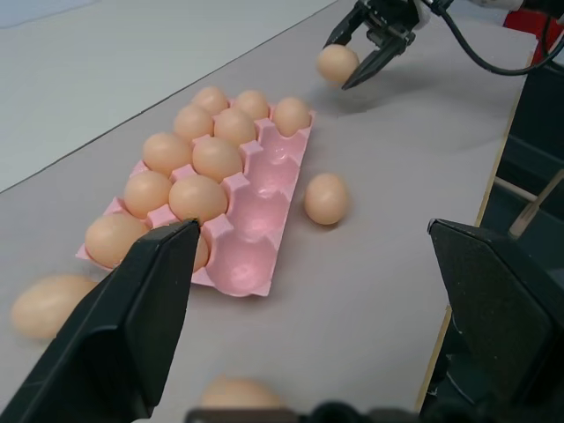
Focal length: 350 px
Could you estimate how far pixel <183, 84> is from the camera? Depth: 45.2 centimetres.
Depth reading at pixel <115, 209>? Around 24.8 centimetres.
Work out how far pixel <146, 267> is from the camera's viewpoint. Pixel <146, 267> sits about 7.0 centimetres away.
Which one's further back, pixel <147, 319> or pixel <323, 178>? I'd go with pixel <323, 178>.
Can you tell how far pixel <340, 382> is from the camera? I'd say 20.1 centimetres.
